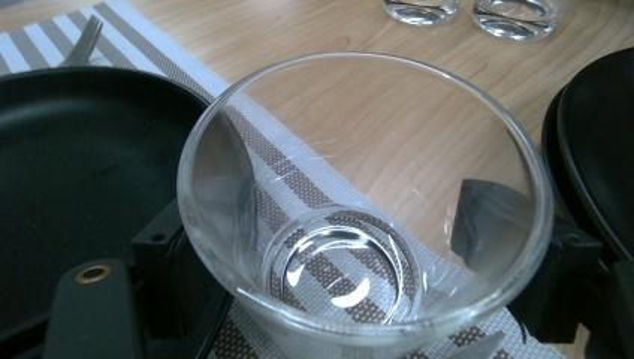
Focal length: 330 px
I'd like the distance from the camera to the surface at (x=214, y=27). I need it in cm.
roughly 26.7 centimeters
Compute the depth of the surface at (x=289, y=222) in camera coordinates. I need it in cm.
roughly 13.4 centimeters
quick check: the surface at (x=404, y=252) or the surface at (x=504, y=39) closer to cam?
the surface at (x=404, y=252)
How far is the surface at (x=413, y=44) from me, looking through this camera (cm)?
roughly 25.0 centimeters
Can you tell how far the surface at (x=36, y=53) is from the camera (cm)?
roughly 24.5 centimeters
